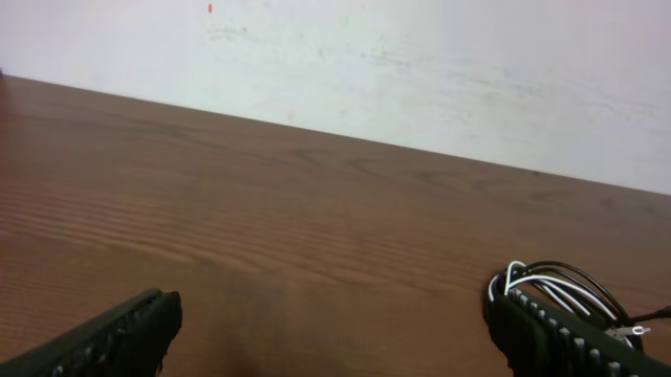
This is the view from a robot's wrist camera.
**Question:** How much larger is the depth of the surface at (469, 170) than that of the surface at (236, 272)?
**Answer:** 286 millimetres

**Question:** How much larger is the depth of the surface at (393, 157) than that of the surface at (214, 148)?
**Answer:** 85 millimetres

**Question:** From the camera, how far is the surface at (627, 20)?
**Answer:** 514 millimetres

**Question:** How much distance separates the camera from the surface at (428, 263)?
**Answer:** 370 millimetres

**Question:** does the surface at (195, 131) sit further than 200 millimetres away from the lens
**Answer:** yes

**Question:** Distance between the surface at (214, 148) and the surface at (428, 263) please
**Answer:** 336 millimetres

